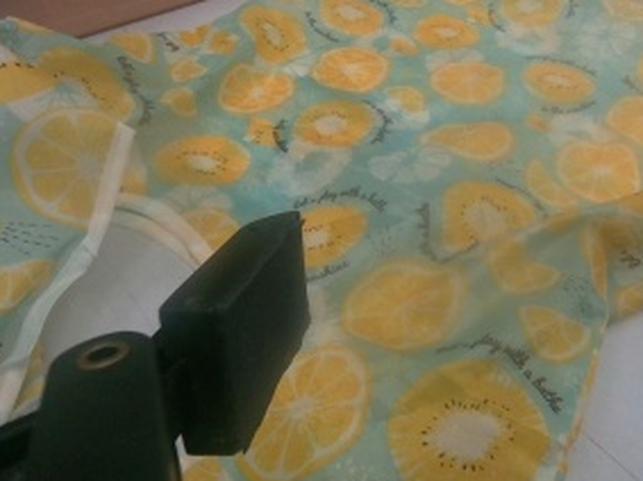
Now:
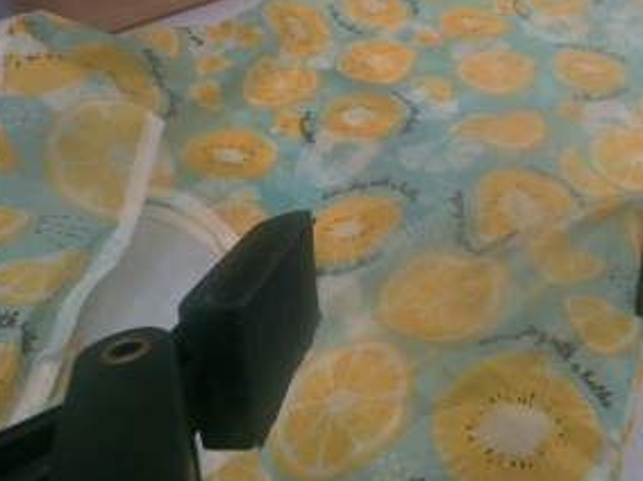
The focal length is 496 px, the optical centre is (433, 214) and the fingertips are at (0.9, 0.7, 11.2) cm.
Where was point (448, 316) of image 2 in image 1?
[409, 324]
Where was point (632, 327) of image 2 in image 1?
[584, 336]
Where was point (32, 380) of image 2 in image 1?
out of view
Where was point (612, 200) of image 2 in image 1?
[570, 214]
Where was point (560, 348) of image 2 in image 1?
[513, 356]
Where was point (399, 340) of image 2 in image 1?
[361, 348]
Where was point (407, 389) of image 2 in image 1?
[366, 395]
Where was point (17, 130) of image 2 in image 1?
out of view
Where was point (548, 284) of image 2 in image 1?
[505, 294]
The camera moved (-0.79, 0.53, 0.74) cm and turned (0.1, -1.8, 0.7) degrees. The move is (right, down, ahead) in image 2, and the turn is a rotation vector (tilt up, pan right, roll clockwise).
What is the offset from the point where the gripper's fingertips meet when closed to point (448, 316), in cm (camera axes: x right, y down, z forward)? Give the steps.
Same point in image 1: (409, 324)
Lens distortion: small
Without the rotation = (409, 324) rotated by (-0.1, 1.8, -0.7) degrees = (426, 325)
Disparity in x = 426 - 448 = -22 px
Pixels from centre = 426 - 433 = -7 px
Depth = (focal length × move right - pixels from centre × move ahead) / disparity = (496 × (-0.79) - (-7) × 0.74) / (-22) = (-391.84 - (-5.18)) / (-22) = -386.66 / (-22) = 17.6 cm
Right of the camera = (x - centre x) × depth / focal length = (448 - 433) × 17.6 / 496 = 0.5 cm
Down from the camera = (y - centre y) × depth / focal length = (316 - 214) × 17.6 / 496 = 3.6 cm
Offset = (right, down, depth) - fingertips = (0.5, 3.6, 17.6) - (0.9, 0.7, 11.2) = (-0.4, 2.9, 6.4) cm
Between the fingers? no
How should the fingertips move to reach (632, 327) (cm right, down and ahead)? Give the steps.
Same point in image 1: (584, 336)
Lens distortion: small
Without the rotation = (584, 336) rotated by (-0.1, 1.8, -0.7) degrees = (603, 336)
Disparity in x = 603 - 632 = -29 px
Pixels from centre = 603 - 433 = 170 px
Depth = (focal length × move right - pixels from centre × move ahead) / disparity = (496 × (-0.79) - 170 × 0.74) / (-29) = (-391.84 - 125.8) / (-29) = -517.64 / (-29) = 17.8 cm
Right of the camera = (x - centre x) × depth / focal length = (632 - 433) × 17.8 / 496 = 7.1 cm
Down from the camera = (y - centre y) × depth / focal length = (327 - 214) × 17.8 / 496 = 4.1 cm
Offset = (right, down, depth) - fingertips = (7.1, 4.1, 17.8) - (0.9, 0.7, 11.2) = (6.2, 3.4, 6.6) cm
Between the fingers? no
